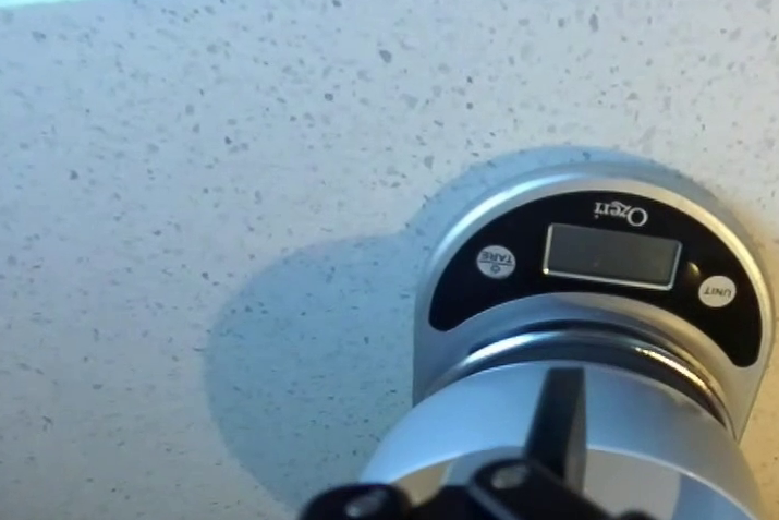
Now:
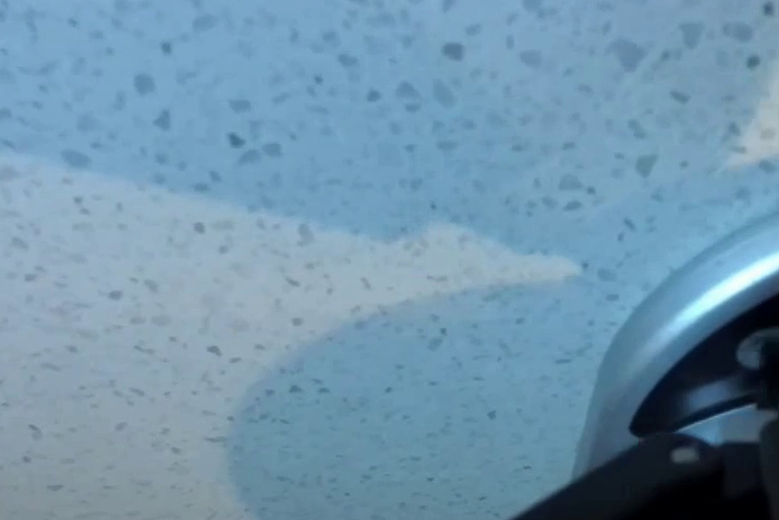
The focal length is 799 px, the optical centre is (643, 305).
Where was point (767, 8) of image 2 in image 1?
[469, 79]
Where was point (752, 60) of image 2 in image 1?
[469, 105]
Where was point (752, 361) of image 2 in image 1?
[487, 270]
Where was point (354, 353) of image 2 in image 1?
[283, 283]
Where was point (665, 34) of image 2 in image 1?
[425, 91]
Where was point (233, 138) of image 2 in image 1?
[227, 139]
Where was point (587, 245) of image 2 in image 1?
[407, 211]
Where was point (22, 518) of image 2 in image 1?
[71, 415]
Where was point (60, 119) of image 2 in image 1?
[149, 126]
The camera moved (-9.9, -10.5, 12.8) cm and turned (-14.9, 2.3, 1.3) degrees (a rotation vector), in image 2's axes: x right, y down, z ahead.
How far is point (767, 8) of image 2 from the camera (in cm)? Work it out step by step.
Match in image 1: (469, 79)
Lens distortion: small
With the camera's turn undone = (469, 79) rotated by (14.9, -2.3, -1.3) degrees = (404, -168)
Shift in x = 404 - 767 = -363 px
Pixels from centre = 404 - 643 = -239 px
Depth = (focal length * move right - pixels from centre * move ahead) / shift = (799 * (-9.9) - (-239) * 12.8) / (-363) = (-7910.1 - (-3059.2)) / (-363) = -4850.9 / (-363) = 13.4 cm
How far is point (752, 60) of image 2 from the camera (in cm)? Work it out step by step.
Match in image 1: (469, 105)
Lens distortion: small
With the camera's turn undone = (469, 105) rotated by (14.9, -2.3, -1.3) degrees = (406, -136)
Shift in x = 406 - 752 = -346 px
Pixels from centre = 406 - 643 = -237 px
Depth = (focal length * move right - pixels from centre * move ahead) / shift = (799 * (-9.9) - (-237) * 12.8) / (-346) = (-7910.1 - (-3033.6)) / (-346) = -4876.5 / (-346) = 14.1 cm
